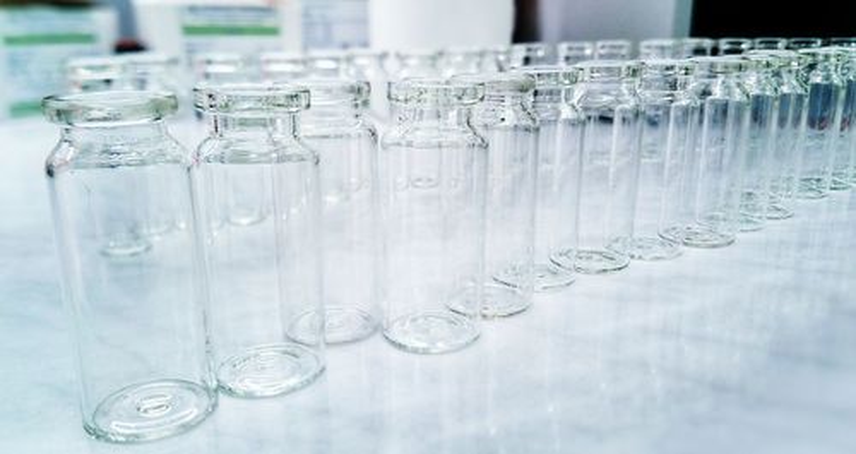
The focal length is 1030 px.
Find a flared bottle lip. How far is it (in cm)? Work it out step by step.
Position in the image: (108, 107)
Edge pixels: (43, 110), (177, 105)
Size in pixels = √((177 − 43)² + (110 − 105)²) = 134 px
Actual size ≈ 2.0 cm
Distance = focal length × actual size ÷ size in pixels = 1030 × 2.0 ÷ 134 = 15.4 cm
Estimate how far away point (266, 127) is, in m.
0.173
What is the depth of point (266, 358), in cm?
18.3
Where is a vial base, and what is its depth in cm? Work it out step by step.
Position in the image: (151, 412)
Edge pixels: (84, 427), (216, 396)
Size in pixels = √((216 − 84)² + (427 − 396)²) = 136 px
Actual size ≈ 2.2 cm
Distance = focal length × actual size ÷ size in pixels = 1030 × 2.2 ÷ 136 = 16.7 cm
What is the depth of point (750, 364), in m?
0.180
